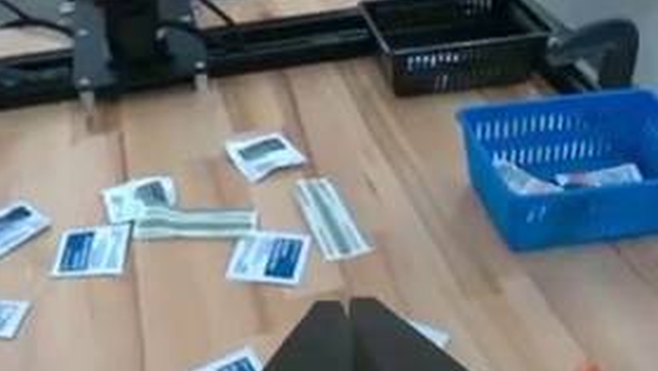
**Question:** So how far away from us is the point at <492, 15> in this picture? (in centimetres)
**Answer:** 76.7 centimetres

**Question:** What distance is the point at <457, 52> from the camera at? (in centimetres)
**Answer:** 67.2 centimetres

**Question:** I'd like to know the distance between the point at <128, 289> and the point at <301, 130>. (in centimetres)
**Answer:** 22.3 centimetres

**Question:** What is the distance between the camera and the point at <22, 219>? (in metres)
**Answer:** 0.559 metres

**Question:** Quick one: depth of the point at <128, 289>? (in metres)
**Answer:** 0.498 metres

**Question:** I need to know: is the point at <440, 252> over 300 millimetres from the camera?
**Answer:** Yes

